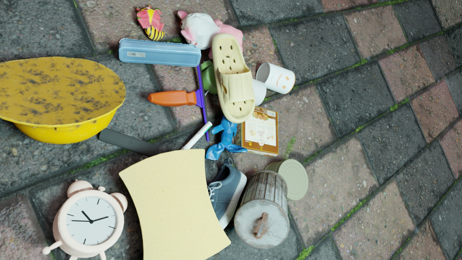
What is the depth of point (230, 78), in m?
0.875
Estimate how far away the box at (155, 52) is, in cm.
86.7
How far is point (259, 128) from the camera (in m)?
1.006
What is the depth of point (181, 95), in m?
0.863
